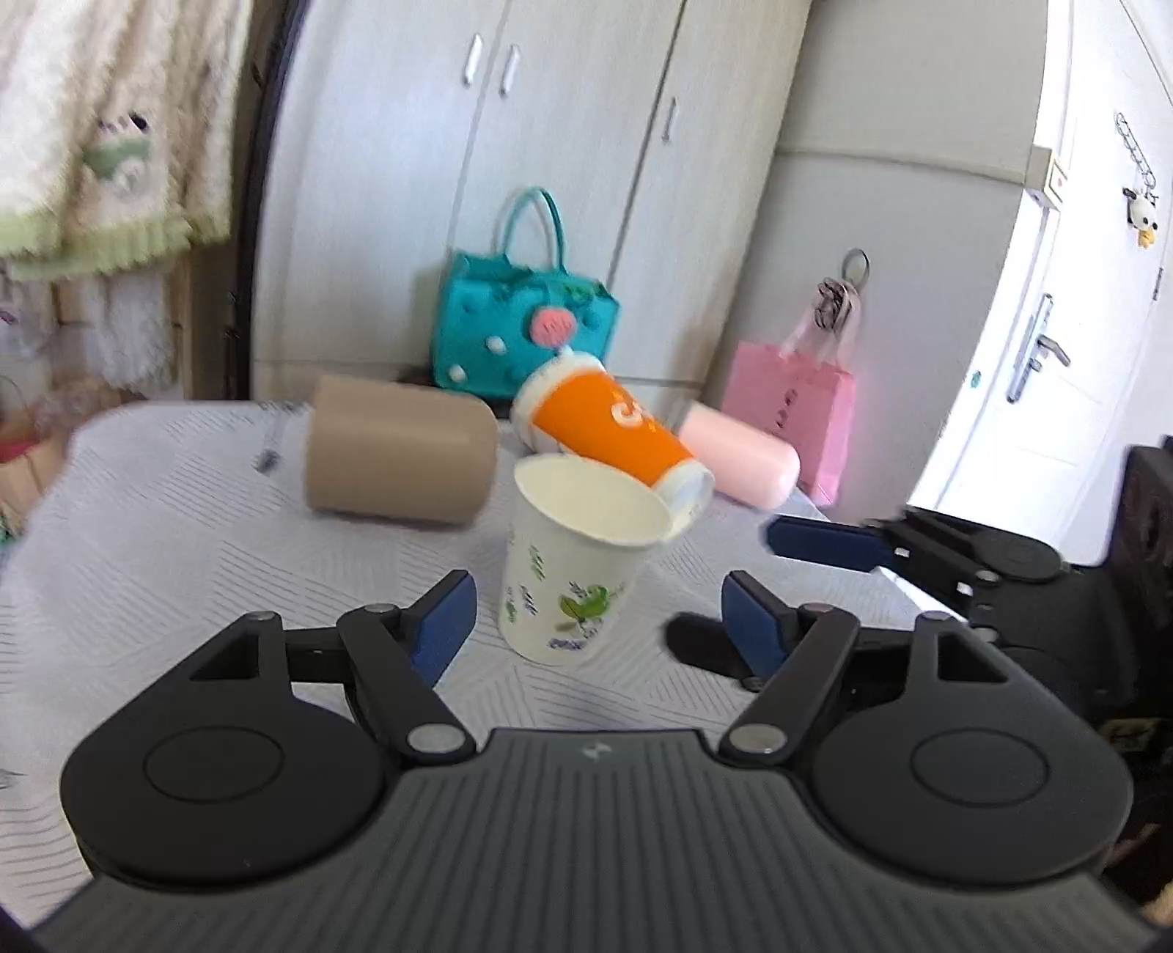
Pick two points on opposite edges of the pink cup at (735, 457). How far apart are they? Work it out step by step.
Real size ≈ 6.0 cm
Edge pixels: (720, 493), (750, 426)
Size in the image = √((750 − 720)² + (493 − 426)²) = 73 px
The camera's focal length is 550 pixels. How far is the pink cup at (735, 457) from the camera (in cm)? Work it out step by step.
Distance from the camera = focal length × real size / size in the image = 550 × 6.0 / 73 = 45.2 cm
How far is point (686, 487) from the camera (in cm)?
33.7
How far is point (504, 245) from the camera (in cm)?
93.8
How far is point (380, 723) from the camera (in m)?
0.062
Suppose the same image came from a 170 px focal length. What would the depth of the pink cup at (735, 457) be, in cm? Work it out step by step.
Distance from the camera = focal length × real size / size in the image = 170 × 6.0 / 73 = 14.0 cm
